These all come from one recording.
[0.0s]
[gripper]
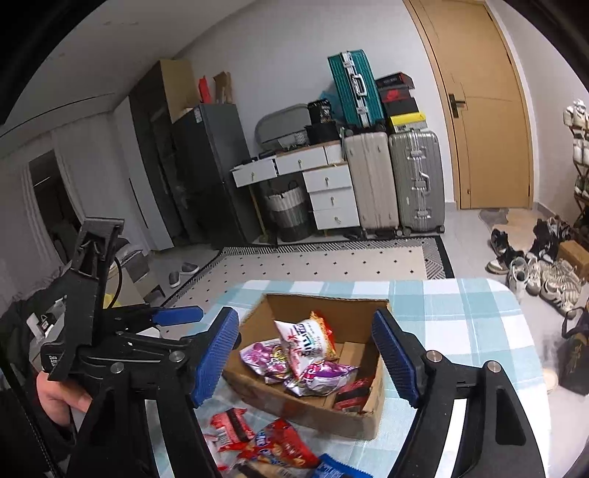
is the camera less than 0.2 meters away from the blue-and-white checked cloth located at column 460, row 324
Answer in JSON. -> {"result": false}
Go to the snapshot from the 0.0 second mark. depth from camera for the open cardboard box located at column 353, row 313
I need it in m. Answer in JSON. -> {"result_m": 0.32}
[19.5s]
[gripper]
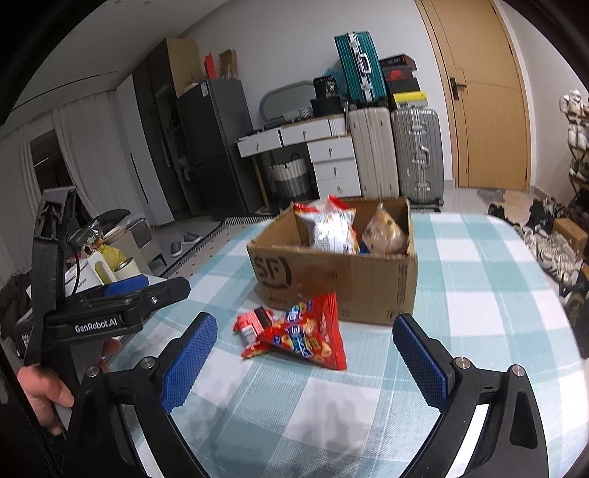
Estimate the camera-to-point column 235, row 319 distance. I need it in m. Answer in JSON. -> {"result_m": 0.36}
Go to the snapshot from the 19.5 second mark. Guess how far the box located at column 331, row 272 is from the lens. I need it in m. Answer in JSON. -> {"result_m": 0.26}
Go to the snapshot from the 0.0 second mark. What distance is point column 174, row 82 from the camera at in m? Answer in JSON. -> {"result_m": 1.82}
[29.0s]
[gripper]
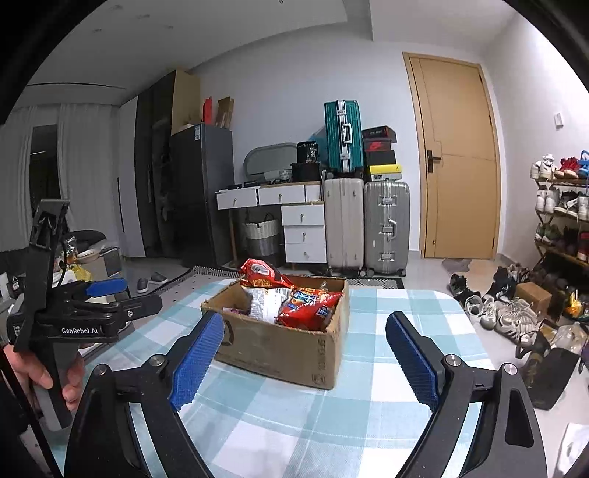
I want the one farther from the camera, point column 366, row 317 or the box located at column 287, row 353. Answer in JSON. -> {"result": "point column 366, row 317"}
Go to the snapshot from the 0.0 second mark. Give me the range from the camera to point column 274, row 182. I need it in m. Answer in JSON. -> {"result_m": 2.17}
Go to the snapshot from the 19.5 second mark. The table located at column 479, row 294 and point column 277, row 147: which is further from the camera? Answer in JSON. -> {"result": "point column 277, row 147"}
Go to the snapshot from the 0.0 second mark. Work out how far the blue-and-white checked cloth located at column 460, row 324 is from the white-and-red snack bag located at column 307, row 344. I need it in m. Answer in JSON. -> {"result_m": 0.28}
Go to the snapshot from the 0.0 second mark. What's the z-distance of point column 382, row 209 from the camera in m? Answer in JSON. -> {"result_m": 1.72}
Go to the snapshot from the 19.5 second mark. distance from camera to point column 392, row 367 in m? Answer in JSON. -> {"result_m": 0.22}
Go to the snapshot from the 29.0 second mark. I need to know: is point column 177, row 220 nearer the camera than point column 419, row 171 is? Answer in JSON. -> {"result": false}
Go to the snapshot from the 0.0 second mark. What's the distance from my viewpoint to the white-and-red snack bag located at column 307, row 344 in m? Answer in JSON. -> {"result_m": 0.30}
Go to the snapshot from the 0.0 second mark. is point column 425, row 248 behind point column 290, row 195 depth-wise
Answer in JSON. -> {"result": false}
